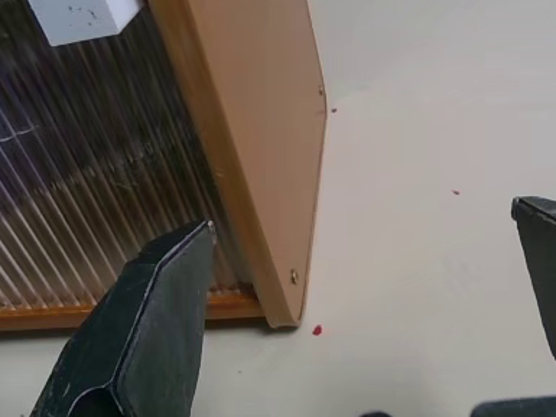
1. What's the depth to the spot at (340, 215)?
0.237 m
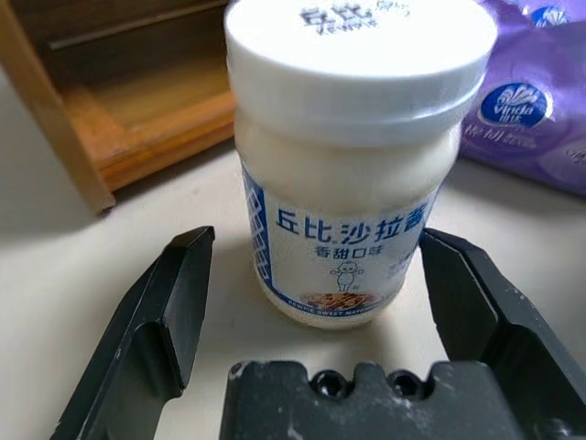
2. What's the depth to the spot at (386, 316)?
0.127 m
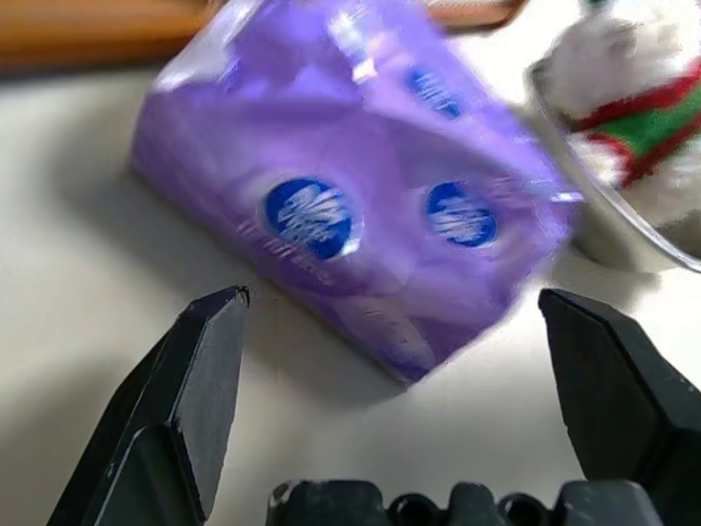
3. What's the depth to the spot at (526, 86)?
0.270 m
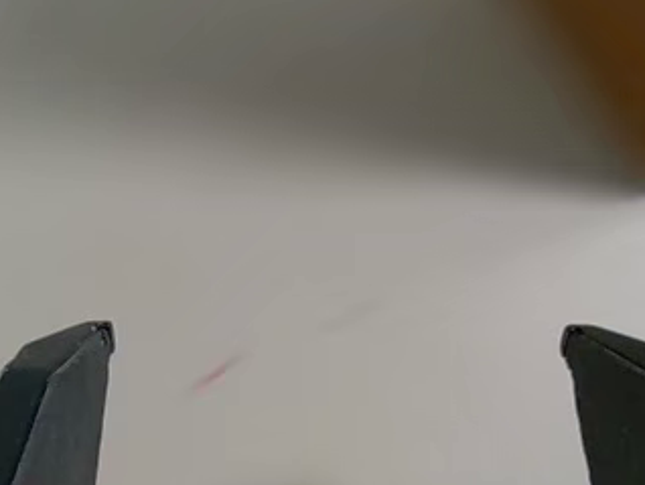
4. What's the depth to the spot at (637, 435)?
0.089 m
